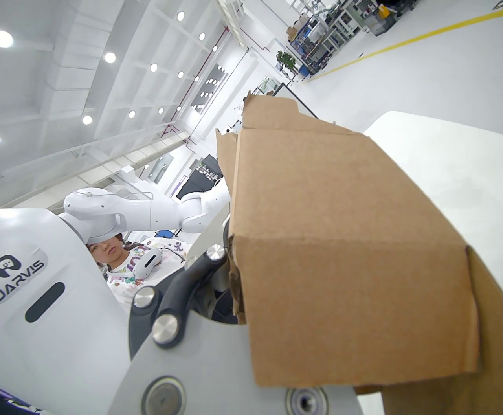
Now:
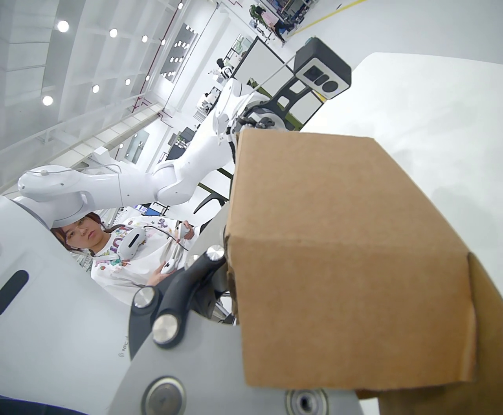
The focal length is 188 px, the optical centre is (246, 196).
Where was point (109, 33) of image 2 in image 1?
[150, 67]
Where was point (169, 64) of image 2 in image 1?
[199, 98]
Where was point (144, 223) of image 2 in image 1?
[162, 245]
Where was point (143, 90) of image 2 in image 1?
[173, 118]
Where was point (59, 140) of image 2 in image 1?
[92, 155]
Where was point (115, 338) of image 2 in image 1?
[127, 357]
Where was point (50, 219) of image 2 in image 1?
[86, 236]
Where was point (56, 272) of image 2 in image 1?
[87, 287]
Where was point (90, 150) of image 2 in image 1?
[118, 168]
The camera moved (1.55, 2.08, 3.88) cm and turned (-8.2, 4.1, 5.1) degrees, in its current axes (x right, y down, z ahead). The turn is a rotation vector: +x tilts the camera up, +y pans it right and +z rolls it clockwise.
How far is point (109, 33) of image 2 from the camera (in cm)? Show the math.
In image 1: (150, 67)
Lens distortion: too large to triangulate
Estimated depth ≈ 371.3 cm
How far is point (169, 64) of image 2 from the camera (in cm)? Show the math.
In image 1: (199, 98)
Lens distortion: small
With the camera's turn undone = (199, 98) rotated by (8.2, -4.1, -5.1) degrees = (168, 64)
Parallax in x = 168 - 169 = -1 px, too small to triangulate
Estimated depth ≈ 535.1 cm
